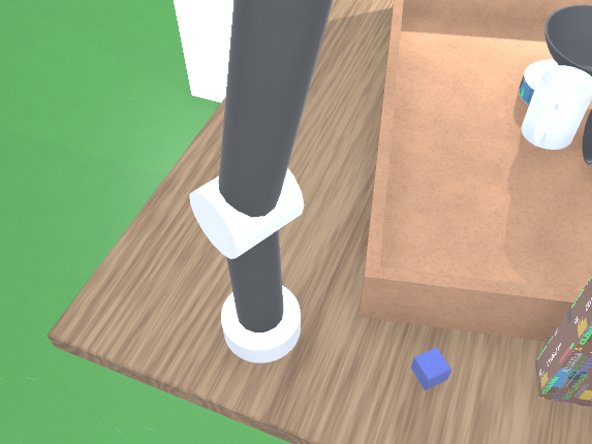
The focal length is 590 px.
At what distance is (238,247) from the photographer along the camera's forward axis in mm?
426

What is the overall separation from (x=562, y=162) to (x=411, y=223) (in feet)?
0.736

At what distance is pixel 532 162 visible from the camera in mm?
747

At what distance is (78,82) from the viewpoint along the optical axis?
6.827 feet

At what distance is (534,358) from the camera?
58.0 centimetres

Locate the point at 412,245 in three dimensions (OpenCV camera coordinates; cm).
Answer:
(13.2, 2.6, 66.7)

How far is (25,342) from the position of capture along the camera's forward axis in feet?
4.704

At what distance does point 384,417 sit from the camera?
54.6 cm

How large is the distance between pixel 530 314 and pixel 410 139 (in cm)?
30.2

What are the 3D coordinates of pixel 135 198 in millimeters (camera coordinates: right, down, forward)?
(-468, -68, 1725)

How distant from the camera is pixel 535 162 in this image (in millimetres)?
747

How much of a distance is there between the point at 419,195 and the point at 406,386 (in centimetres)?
24.6

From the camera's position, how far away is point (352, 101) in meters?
0.834

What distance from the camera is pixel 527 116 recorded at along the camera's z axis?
763 millimetres

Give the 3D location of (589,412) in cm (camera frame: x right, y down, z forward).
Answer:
(27.1, 17.6, 54.6)

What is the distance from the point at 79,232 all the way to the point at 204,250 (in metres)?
1.097
